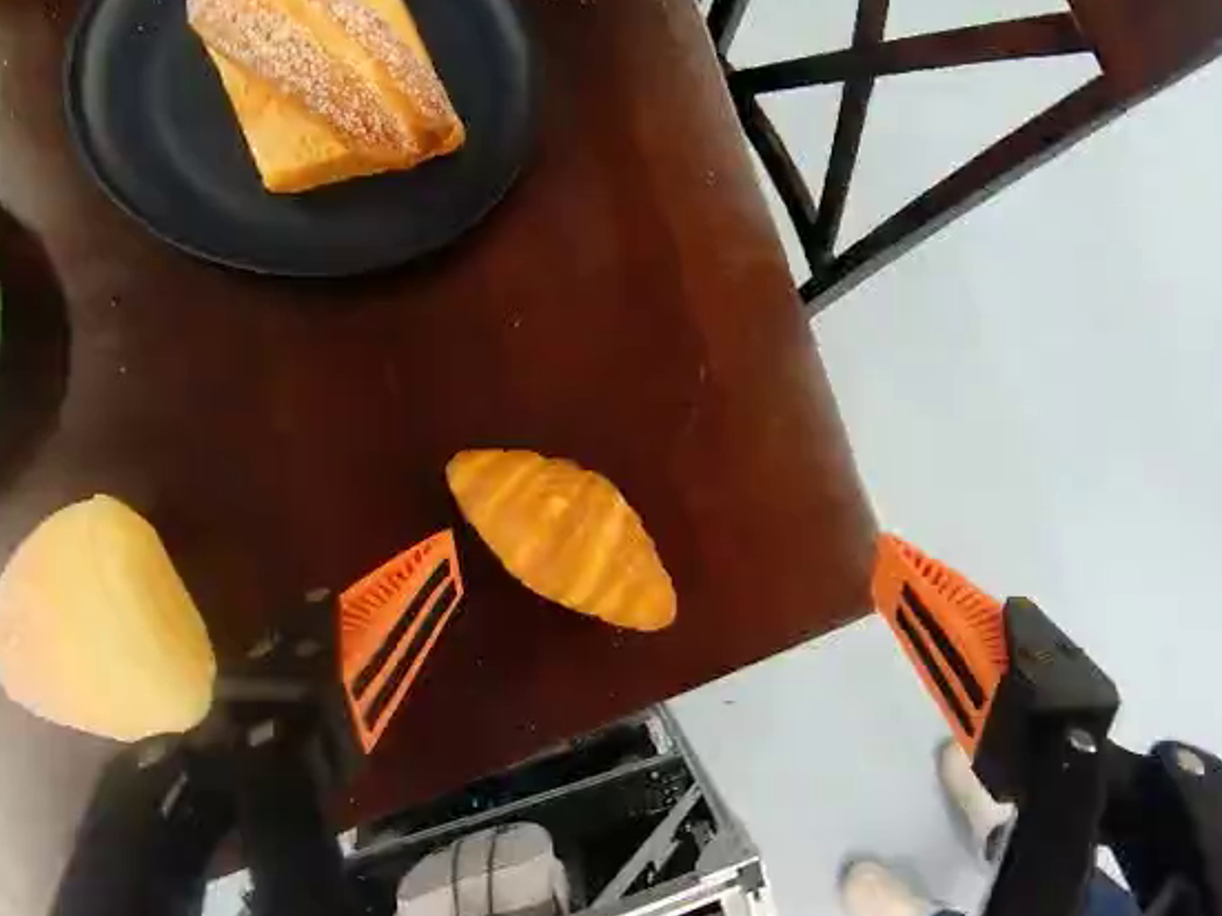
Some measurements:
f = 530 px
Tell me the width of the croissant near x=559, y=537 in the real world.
6.8 centimeters wide.

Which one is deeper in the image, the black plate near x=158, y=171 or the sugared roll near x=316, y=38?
The black plate, I'd say.

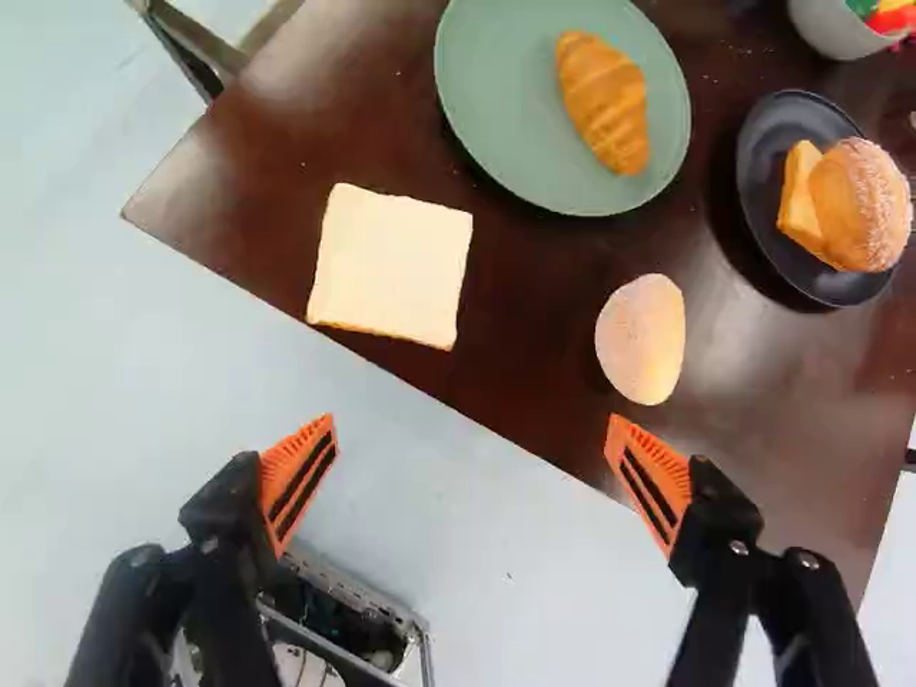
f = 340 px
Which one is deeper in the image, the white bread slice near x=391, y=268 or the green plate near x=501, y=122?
The green plate, I'd say.

